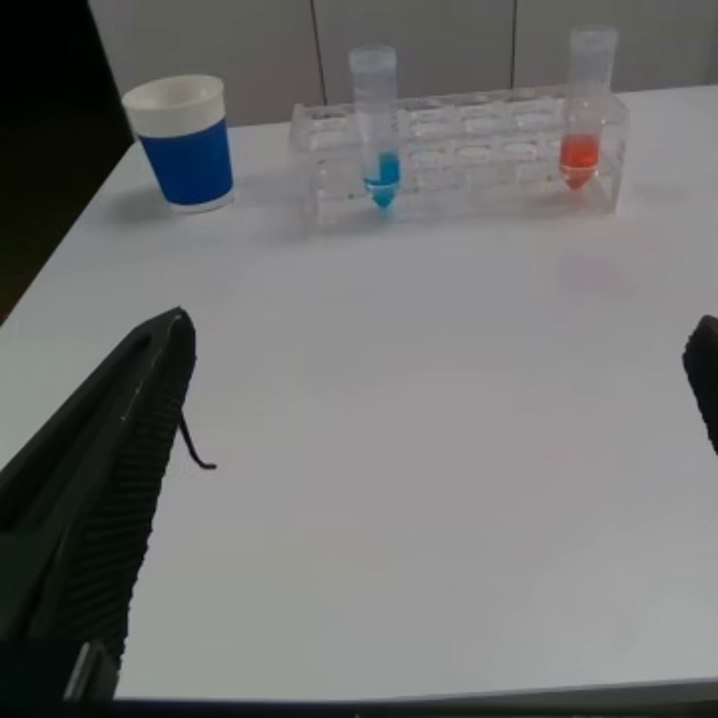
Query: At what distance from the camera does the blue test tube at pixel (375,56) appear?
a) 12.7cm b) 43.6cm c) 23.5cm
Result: b)
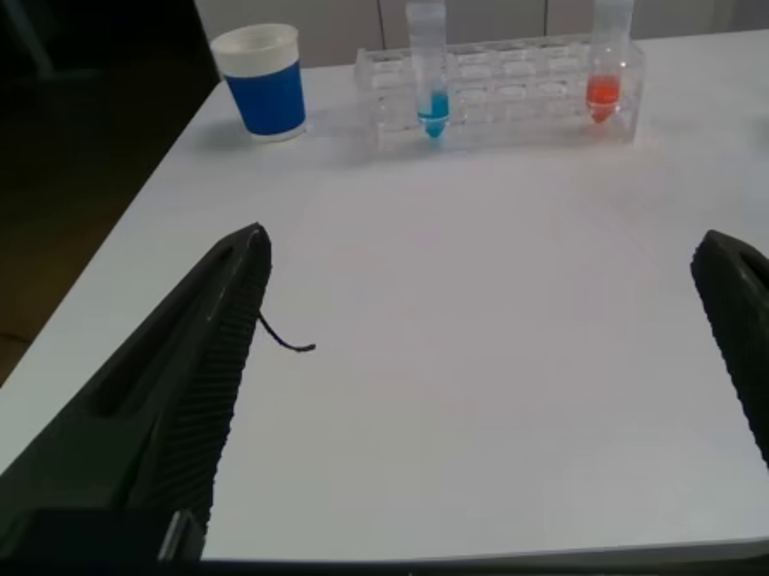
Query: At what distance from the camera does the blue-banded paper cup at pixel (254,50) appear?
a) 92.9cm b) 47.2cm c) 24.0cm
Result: b)
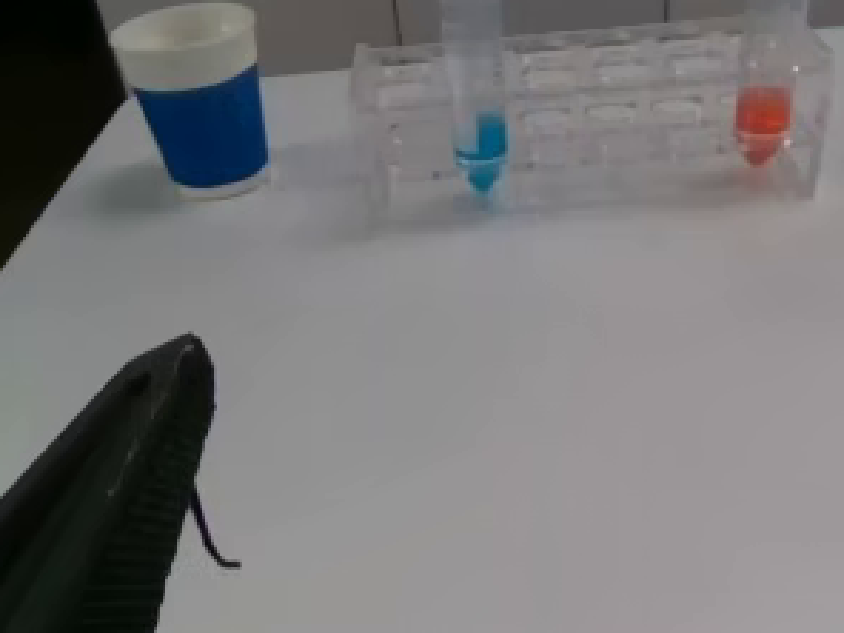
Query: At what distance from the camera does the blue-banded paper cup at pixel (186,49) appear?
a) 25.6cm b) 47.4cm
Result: b)
